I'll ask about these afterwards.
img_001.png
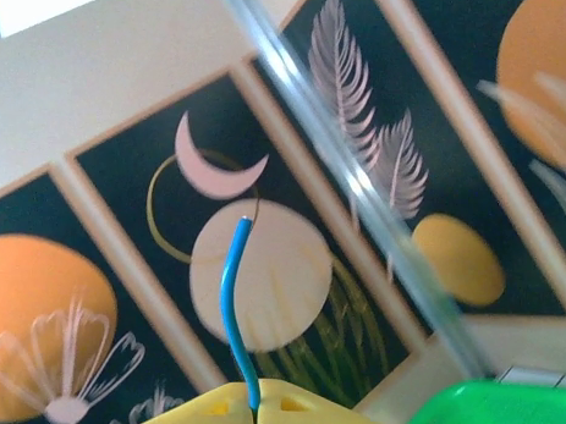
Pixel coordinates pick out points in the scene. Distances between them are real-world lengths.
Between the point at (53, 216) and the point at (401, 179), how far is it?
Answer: 0.563 m
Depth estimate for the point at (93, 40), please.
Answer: 0.759 m
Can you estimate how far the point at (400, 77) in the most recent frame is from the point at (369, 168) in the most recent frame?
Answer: 0.204 m
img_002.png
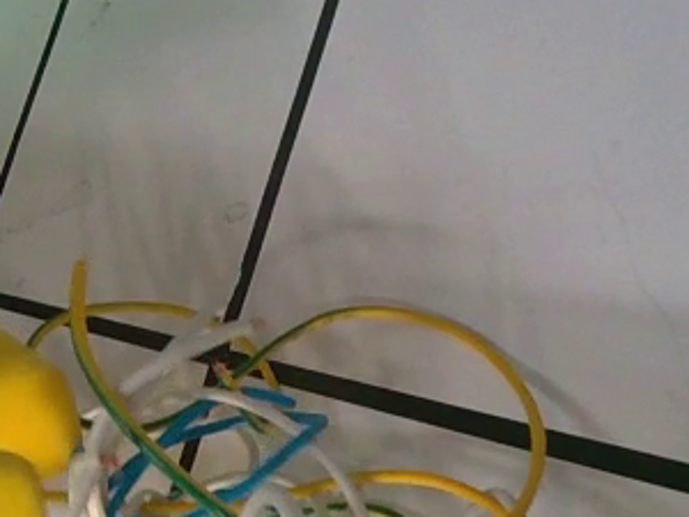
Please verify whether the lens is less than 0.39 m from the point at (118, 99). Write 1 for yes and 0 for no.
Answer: 1
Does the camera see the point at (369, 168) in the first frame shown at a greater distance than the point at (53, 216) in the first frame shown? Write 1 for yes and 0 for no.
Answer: 1
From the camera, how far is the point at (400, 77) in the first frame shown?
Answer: 0.718 m
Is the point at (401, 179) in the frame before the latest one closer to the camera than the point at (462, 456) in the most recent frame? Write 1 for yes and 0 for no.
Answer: 0
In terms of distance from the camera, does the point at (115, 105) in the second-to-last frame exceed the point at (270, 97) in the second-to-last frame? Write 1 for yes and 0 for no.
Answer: 0
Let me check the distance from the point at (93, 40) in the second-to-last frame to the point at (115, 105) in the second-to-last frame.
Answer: 0.110 m
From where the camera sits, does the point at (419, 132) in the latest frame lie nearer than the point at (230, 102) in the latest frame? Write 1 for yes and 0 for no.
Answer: 1
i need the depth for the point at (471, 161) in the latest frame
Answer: 0.160 m
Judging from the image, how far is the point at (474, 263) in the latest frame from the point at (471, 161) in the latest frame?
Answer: 0.019 m
